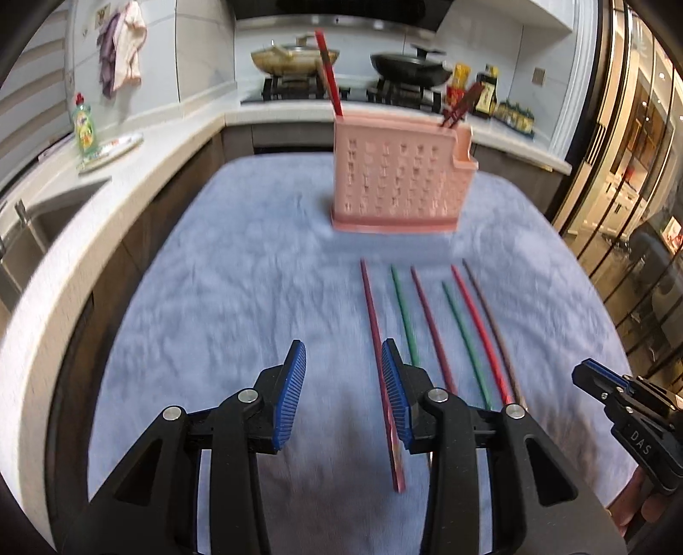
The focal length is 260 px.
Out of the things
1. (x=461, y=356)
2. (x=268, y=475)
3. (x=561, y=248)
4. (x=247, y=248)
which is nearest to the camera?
(x=268, y=475)

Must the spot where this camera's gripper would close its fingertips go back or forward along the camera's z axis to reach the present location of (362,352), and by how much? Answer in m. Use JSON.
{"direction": "forward", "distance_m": 0.095}

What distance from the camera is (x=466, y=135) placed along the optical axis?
290mm

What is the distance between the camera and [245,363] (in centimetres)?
20.9

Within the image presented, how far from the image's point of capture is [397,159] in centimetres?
26.6

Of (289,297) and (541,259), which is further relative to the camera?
(541,259)

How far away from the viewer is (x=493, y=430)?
0.206 ft

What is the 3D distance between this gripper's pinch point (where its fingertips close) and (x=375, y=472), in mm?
117

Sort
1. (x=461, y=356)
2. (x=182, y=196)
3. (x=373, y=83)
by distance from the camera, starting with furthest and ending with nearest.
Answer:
1. (x=373, y=83)
2. (x=182, y=196)
3. (x=461, y=356)

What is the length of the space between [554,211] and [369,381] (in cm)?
128.5

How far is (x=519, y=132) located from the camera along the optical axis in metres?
0.884

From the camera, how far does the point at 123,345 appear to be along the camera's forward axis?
19.9 centimetres

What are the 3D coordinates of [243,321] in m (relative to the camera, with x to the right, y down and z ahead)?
(-0.095, 0.043, 0.237)

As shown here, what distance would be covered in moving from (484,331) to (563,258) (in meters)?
0.280

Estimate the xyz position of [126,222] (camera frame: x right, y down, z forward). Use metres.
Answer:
(-0.303, -0.077, 0.271)

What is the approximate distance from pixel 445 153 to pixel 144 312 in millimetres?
384

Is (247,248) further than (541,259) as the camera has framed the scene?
No

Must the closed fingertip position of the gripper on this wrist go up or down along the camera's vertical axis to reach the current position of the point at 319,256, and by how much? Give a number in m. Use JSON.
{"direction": "up", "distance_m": 0.058}

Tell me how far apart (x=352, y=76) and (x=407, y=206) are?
1.079m

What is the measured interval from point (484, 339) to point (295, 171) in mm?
410

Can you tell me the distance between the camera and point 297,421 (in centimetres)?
18.0

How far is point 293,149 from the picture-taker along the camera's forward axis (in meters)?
0.706

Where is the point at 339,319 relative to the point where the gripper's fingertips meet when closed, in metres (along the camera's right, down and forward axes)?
(-0.002, 0.005, 0.116)

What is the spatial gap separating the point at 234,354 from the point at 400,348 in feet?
0.492

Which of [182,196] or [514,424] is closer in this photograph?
[514,424]

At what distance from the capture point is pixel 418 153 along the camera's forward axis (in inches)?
10.34

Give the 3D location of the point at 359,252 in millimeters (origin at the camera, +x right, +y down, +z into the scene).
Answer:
(20, -28, 310)
